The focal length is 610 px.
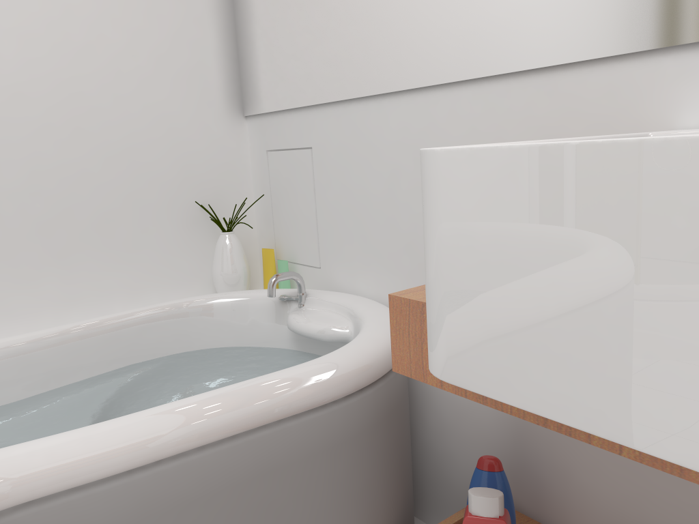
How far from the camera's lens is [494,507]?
3.16 feet

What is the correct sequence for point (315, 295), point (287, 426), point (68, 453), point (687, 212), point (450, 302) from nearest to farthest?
point (687, 212)
point (450, 302)
point (68, 453)
point (287, 426)
point (315, 295)

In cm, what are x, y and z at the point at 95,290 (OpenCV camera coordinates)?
(-69, 8, 165)

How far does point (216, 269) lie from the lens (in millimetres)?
1767

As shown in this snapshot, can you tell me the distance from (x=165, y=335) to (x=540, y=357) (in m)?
1.22

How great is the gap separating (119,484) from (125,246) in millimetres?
972

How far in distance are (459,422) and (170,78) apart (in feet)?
3.98

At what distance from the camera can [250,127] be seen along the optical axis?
1.86m

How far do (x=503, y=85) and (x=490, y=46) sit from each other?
0.25ft

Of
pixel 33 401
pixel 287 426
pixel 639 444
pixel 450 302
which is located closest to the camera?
pixel 639 444

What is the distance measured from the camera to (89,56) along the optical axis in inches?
62.0

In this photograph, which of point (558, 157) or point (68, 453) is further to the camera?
point (68, 453)

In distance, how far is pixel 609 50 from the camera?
0.94m

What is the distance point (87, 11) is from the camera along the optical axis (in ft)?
5.12

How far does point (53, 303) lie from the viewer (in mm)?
1586

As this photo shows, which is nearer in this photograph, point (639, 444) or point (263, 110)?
point (639, 444)

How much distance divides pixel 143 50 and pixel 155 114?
0.56ft

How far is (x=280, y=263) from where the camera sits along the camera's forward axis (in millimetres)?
1783

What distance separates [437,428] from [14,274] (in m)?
1.11

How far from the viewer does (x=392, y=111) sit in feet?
4.45

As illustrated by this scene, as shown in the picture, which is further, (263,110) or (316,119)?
(263,110)

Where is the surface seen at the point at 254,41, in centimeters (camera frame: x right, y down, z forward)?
(-27, -64, 174)

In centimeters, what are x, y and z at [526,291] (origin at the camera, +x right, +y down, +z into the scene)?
(14, 2, 48)
